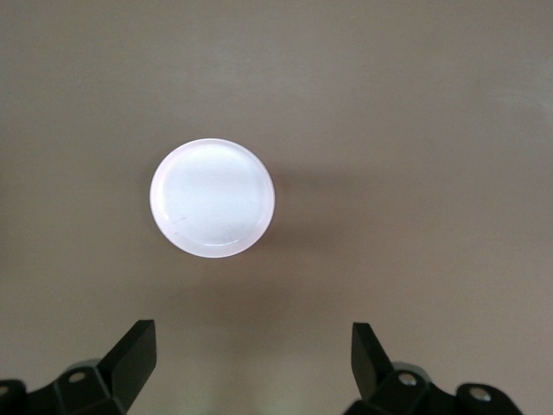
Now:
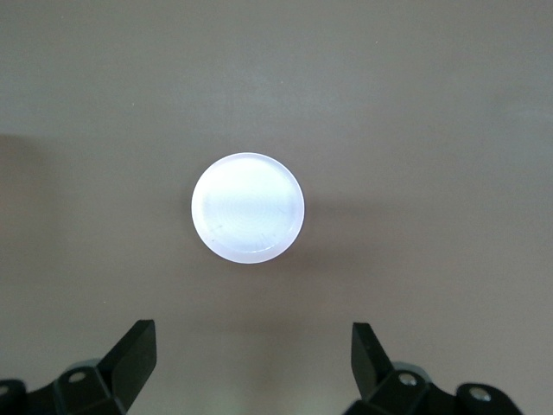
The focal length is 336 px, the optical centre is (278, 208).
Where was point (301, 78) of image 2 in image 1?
[269, 54]
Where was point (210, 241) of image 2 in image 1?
[172, 234]
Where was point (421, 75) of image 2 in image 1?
[399, 54]
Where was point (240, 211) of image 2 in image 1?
[205, 202]
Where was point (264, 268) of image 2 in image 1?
[233, 261]
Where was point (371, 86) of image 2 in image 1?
[346, 65]
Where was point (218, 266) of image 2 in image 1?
[182, 261]
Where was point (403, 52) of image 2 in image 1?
[380, 27]
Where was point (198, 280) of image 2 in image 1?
[161, 276]
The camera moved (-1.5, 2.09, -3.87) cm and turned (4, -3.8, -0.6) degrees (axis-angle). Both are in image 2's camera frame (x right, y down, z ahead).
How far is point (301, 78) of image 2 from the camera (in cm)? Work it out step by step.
Same point in image 1: (269, 54)
Lens distortion: small
With the camera's turn undone = (269, 54) rotated by (-4, 3.8, 0.6) degrees = (293, 82)
Parallax in x = 293 - 301 = -8 px, too small to triangulate
Depth by eye ~ 53.2 cm
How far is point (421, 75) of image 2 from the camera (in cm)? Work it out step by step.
Same point in image 1: (399, 54)
Lens distortion: small
With the camera's turn undone = (399, 54) rotated by (-4, 3.8, 0.6) degrees = (422, 79)
Parallax in y = 79 - 75 = 4 px, too small to triangulate
Depth by eye ~ 53.3 cm
